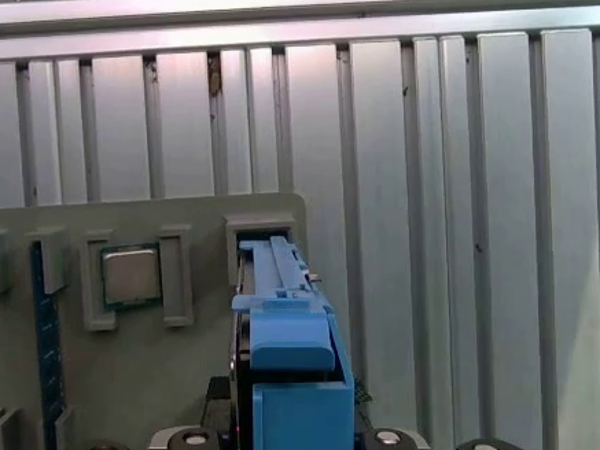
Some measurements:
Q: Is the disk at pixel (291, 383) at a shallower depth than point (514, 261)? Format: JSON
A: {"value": true}
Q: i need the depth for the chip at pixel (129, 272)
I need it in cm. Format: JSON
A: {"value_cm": 31.4}
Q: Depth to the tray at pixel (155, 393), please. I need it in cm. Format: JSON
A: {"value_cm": 33.6}
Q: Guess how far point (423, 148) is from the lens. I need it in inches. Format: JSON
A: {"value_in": 13.6}
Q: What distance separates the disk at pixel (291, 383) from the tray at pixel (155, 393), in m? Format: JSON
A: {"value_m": 0.244}
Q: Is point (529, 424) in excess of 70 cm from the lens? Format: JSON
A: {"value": false}
